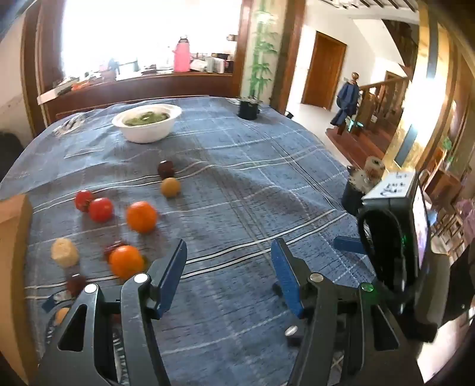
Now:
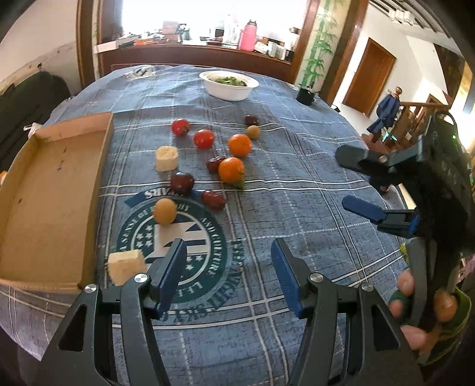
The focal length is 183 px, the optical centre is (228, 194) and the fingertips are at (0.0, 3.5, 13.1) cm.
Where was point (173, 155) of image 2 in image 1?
[65, 251]
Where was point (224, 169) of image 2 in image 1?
[115, 263]
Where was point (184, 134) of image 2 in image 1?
[88, 209]
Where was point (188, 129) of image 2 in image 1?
[90, 202]
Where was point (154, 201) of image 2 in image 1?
[62, 308]
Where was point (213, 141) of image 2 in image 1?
[115, 214]
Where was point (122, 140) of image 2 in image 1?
[38, 225]
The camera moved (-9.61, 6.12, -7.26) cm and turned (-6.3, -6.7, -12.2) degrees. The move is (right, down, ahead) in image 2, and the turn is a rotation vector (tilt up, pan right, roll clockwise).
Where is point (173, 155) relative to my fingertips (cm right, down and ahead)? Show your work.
In image 1: (65, 251)
Lens distortion: too large to triangulate
Depth by eye ≈ 23.0 cm
Right of the camera ≈ -7.2 cm
Down from the camera ≈ -5.1 cm
Offset = (right, down, depth) - fingertips = (-7.2, -5.1, 23.0) - (0.0, 3.5, 13.1) = (-7.2, -8.6, 9.9) cm
If I closed now, would that point be between the fingertips? no
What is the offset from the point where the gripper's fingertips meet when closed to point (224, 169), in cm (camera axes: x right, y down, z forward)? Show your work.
In image 1: (115, 263)
Lens distortion: too large to triangulate
Depth by eye ≈ 22.7 cm
Right of the camera = (x - centre x) · depth / focal length = (224 - 228) · 22.7 / 183 = -0.5 cm
Down from the camera = (y - centre y) · depth / focal length = (169 - 194) · 22.7 / 183 = -3.1 cm
Offset = (right, down, depth) - fingertips = (-0.5, -3.1, 22.7) - (0.0, 3.5, 13.1) = (-0.5, -6.6, 9.6) cm
If I closed now, would that point be between the fingertips? no
